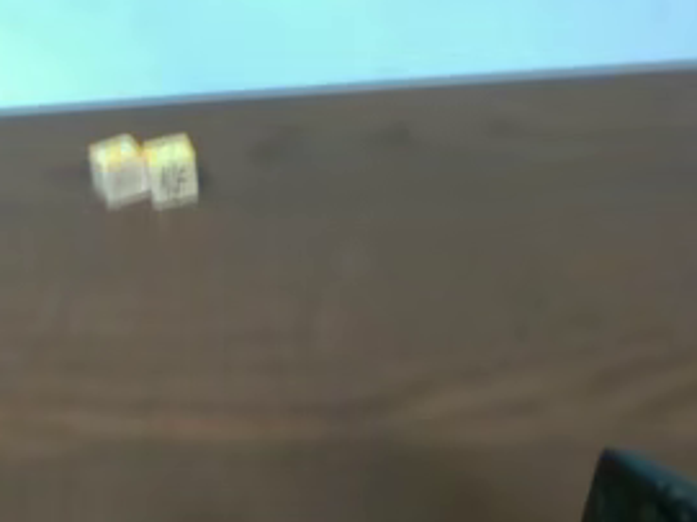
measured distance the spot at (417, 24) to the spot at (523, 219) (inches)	7.5
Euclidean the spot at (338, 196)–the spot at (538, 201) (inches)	4.6
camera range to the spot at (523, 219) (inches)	20.5
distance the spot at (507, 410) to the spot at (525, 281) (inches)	3.7
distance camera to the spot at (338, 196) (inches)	21.1
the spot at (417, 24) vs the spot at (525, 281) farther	spot at (417, 24)
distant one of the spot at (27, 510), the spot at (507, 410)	spot at (507, 410)
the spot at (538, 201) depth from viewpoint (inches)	21.1
